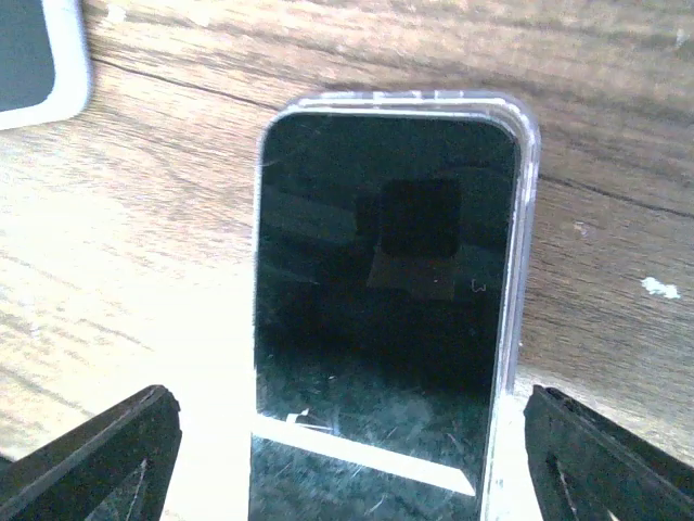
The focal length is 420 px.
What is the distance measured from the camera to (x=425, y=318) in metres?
0.112

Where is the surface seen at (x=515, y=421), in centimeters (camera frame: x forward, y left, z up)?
(12.8, -5.2, -4.9)

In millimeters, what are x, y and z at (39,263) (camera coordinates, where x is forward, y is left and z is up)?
(170, 124, -1)

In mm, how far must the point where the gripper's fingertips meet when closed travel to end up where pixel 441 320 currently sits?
34

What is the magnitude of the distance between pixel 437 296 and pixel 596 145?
59 mm

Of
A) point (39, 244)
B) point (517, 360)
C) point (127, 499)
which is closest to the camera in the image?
point (127, 499)

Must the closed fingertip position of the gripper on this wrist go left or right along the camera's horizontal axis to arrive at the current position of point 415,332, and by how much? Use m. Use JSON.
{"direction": "right", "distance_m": 0.017}

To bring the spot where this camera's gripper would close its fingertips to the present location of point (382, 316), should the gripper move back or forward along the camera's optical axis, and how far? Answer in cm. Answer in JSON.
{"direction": "forward", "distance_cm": 2.0}

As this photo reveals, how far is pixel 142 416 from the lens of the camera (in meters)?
0.079

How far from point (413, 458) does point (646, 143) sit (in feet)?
0.342

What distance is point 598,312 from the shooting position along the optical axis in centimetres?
11.7

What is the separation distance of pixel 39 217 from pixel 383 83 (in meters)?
0.144

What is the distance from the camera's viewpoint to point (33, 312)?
0.574ft

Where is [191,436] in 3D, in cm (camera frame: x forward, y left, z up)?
(16.3, 5.9, -6.8)

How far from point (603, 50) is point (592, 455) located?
0.321 ft

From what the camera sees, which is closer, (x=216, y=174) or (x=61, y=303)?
(x=216, y=174)

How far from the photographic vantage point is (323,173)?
0.374 ft

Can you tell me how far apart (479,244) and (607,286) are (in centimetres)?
4.2

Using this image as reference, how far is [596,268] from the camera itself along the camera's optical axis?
0.116m

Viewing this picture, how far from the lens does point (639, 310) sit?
0.115 m

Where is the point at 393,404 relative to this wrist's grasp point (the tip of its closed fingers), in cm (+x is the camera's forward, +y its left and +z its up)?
(2.2, -1.2, -0.5)

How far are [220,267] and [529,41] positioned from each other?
0.382 feet

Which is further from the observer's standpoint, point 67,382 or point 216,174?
point 67,382

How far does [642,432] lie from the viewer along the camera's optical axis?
119 millimetres

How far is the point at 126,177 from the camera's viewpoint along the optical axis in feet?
0.500

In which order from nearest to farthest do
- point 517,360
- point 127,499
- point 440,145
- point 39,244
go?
point 127,499 → point 440,145 → point 517,360 → point 39,244
